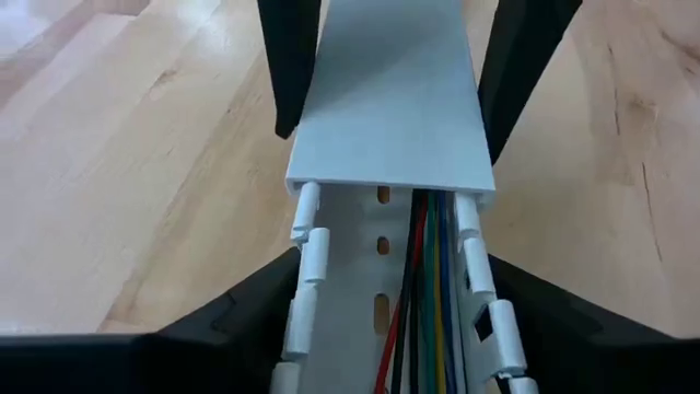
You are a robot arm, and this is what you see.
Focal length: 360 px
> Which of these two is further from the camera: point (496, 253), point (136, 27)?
point (136, 27)
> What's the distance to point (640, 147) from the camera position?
19.4 cm
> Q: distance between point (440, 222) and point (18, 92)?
28.3 cm
